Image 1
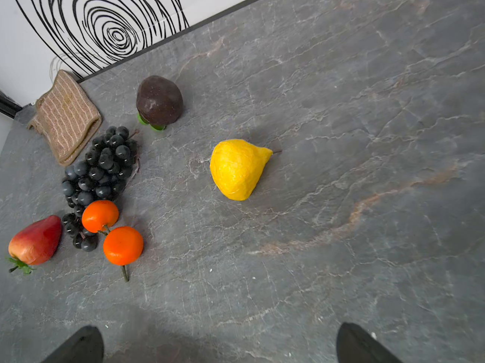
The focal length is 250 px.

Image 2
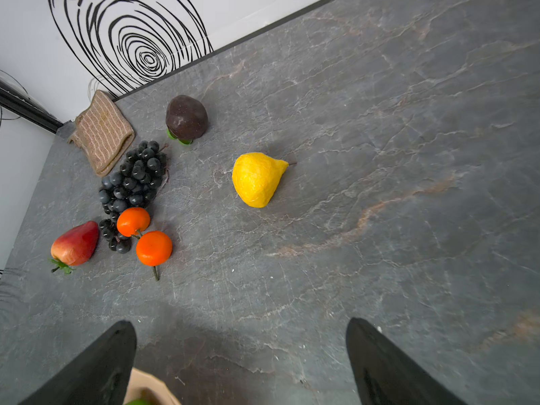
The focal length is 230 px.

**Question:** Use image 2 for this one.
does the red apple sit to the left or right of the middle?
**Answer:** left

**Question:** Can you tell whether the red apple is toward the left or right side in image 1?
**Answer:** left

